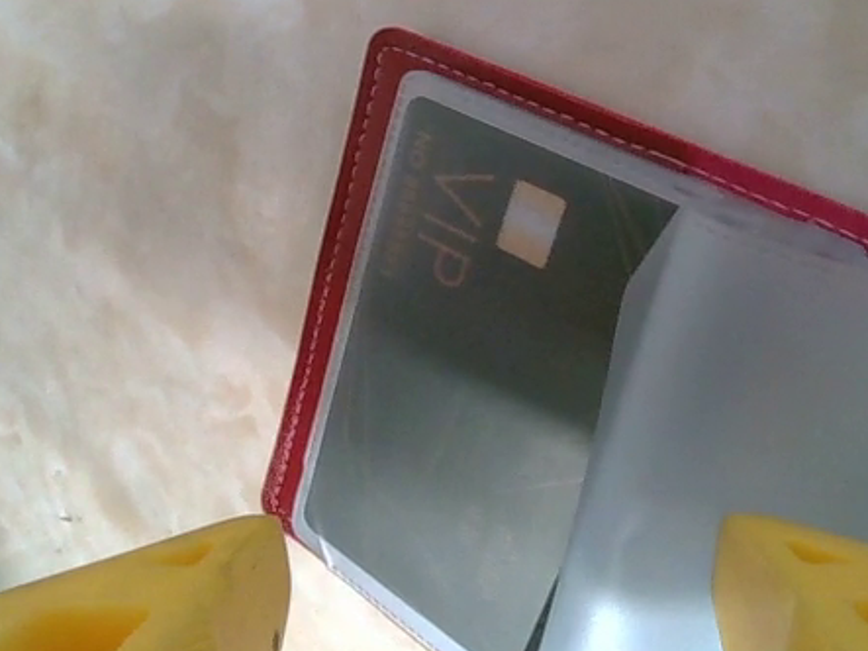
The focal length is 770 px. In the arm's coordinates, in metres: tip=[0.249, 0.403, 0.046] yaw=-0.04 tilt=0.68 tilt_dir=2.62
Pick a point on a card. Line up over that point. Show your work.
Card: pixel (457, 371)
Going straight down, the gripper lands at: (591, 485)
Offset right in the image: about -0.026 m
Offset up in the image: about 0.013 m
Image right, in the arm's axes = (cos(yaw), sin(yaw)) = (cos(-0.04), sin(-0.04)) = (0.999, -0.040)
Image up, in the arm's axes = (-sin(yaw), cos(yaw)) = (0.040, 0.999)
Move = offset right * image right + offset up * image up = -0.026 * (0.999, -0.040) + 0.013 * (0.040, 0.999) = (-0.025, 0.014) m
Target = tip + move = (0.249, 0.403) + (-0.025, 0.014) = (0.224, 0.417) m
Length of the move = sqrt((-0.025)^2 + 0.014^2) = 0.029 m
Already lined up (within 0.02 m)? 0.029 >= 0.02, so no
